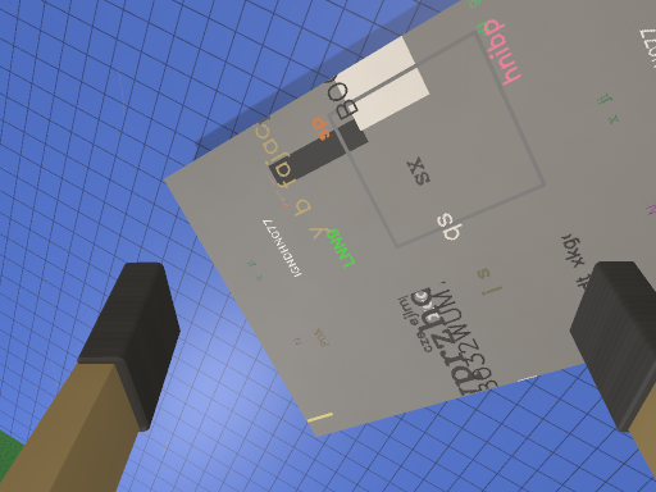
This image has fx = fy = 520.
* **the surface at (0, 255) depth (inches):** 12
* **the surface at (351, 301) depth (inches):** 9
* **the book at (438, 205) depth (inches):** 8
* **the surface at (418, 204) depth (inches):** 8
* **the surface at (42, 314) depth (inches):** 12
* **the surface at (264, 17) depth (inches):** 9
